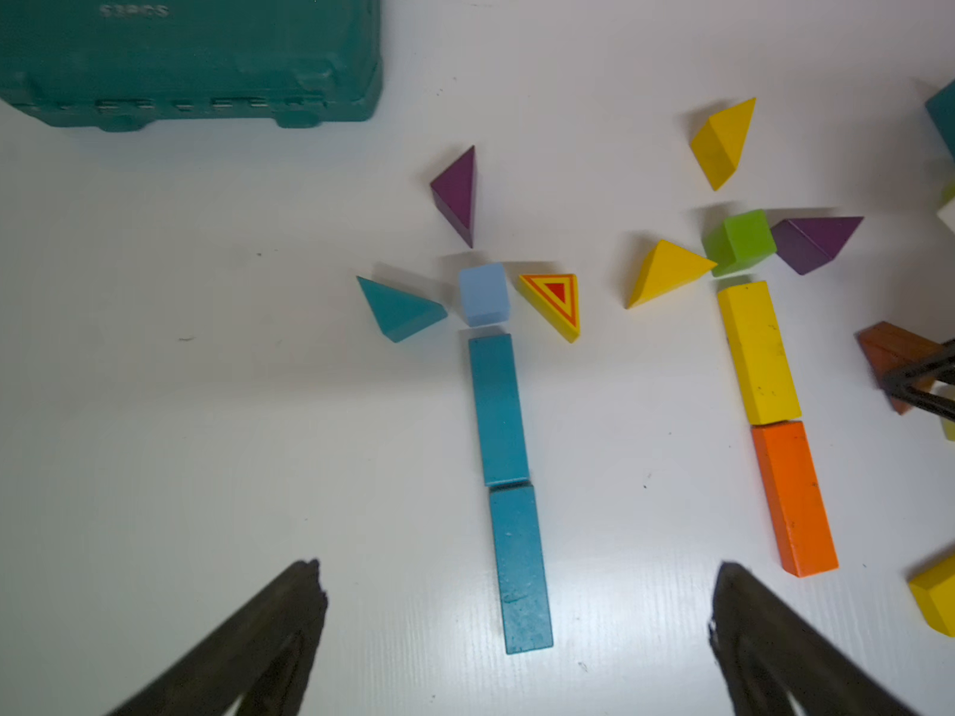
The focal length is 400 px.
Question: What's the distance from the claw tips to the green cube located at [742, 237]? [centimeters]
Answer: Distance is 25.9 cm.

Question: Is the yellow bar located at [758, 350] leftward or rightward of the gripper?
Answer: Pretty sure it's right.

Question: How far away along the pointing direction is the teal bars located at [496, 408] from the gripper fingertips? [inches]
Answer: 6.1 in forward.

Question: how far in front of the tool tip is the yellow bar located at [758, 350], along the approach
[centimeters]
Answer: That'd be 18.3 cm.

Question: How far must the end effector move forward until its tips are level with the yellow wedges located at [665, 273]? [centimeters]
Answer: 19.7 cm from the fingertips.

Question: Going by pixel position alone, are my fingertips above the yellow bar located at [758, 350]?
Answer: No.

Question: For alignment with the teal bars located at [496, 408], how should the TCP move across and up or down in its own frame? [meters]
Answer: You'd move 0.014 m left and 0.057 m down.

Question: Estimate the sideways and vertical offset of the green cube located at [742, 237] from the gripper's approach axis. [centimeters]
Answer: It's 15.0 cm right and 3.4 cm up.

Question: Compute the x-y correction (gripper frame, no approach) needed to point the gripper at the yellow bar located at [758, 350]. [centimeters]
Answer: Move 16.4 cm right and 3.1 cm down.

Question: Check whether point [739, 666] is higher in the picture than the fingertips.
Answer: No.

